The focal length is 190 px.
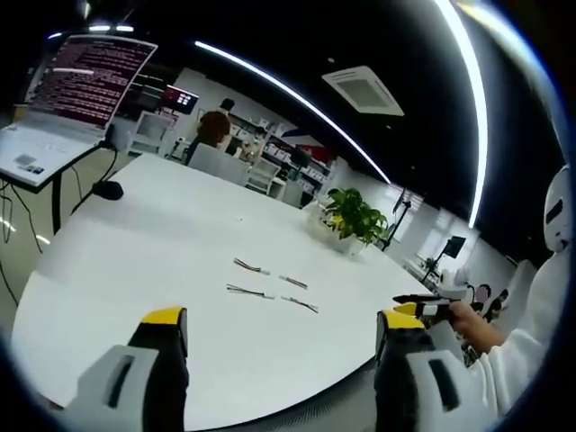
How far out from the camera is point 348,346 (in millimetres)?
321

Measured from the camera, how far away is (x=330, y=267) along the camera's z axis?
0.696m

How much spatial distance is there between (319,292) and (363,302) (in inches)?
7.31

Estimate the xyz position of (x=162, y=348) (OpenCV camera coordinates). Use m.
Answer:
(-0.057, 0.058, 0.060)

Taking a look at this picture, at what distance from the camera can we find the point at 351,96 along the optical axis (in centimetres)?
237.7

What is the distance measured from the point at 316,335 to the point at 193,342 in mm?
229

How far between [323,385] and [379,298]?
0.528 m

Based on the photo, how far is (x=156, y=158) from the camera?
0.844 metres

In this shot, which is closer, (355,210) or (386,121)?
(355,210)

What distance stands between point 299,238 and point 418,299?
566 mm

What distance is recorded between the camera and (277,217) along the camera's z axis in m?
0.981

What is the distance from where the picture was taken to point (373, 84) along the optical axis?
1.750 meters

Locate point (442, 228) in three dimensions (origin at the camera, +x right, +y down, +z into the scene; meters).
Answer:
(4.544, 0.124, 4.115)

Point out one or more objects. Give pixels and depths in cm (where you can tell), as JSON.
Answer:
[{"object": "potted plant", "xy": [353, 221], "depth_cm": 91.2}, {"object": "laptop", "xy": [63, 103]}, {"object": "black mouse", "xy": [108, 190]}]

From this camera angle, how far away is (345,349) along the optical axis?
308 millimetres

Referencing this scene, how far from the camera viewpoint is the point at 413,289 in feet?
3.461

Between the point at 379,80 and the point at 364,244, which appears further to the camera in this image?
the point at 379,80

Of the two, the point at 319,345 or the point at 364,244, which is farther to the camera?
the point at 364,244
